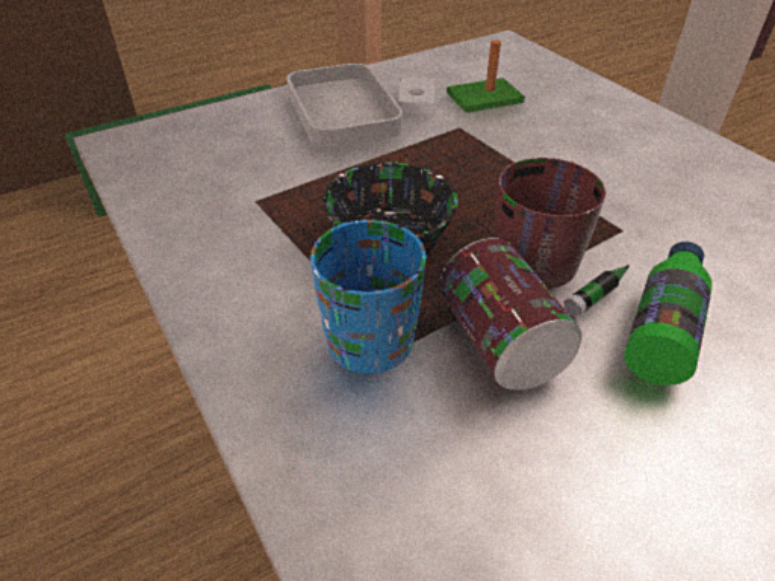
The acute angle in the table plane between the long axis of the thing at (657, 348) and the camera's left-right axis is 63°.
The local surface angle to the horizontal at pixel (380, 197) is 67°.
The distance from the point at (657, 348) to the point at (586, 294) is 8.9 cm.
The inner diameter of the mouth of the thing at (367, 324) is 8.1 cm.
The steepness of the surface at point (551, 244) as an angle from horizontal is 87°.
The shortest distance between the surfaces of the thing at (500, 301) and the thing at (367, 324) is 2.7 cm.
